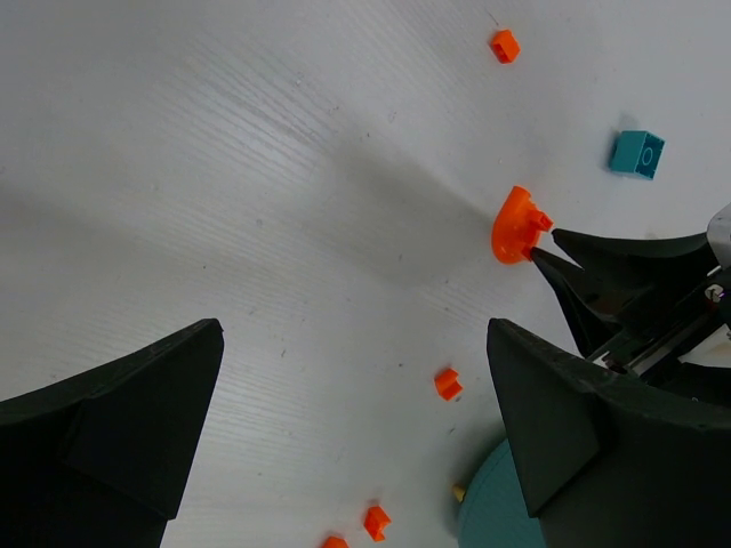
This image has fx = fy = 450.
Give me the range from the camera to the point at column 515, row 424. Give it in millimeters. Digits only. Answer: 123
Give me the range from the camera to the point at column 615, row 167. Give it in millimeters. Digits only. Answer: 347
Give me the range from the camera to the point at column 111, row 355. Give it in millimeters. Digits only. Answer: 198
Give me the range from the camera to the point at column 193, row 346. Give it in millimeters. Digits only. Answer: 129
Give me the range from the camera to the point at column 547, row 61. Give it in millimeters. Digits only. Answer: 287
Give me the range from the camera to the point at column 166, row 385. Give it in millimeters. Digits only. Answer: 112
